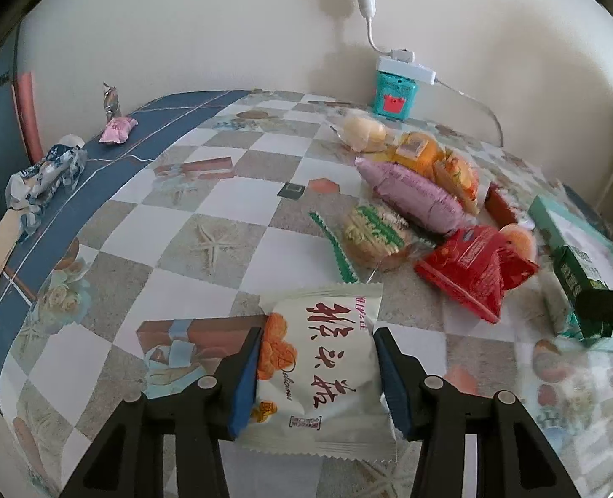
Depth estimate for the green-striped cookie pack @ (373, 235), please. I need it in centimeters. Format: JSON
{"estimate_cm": 16.9}
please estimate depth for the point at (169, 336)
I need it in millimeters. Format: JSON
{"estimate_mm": 128}
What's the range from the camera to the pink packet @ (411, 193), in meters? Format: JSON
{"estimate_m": 0.189}
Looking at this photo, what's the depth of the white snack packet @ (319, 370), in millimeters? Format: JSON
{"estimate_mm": 94}
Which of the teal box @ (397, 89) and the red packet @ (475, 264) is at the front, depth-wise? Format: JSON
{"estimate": "red packet"}
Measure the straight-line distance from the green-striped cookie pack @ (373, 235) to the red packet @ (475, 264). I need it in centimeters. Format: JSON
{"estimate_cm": 7.3}
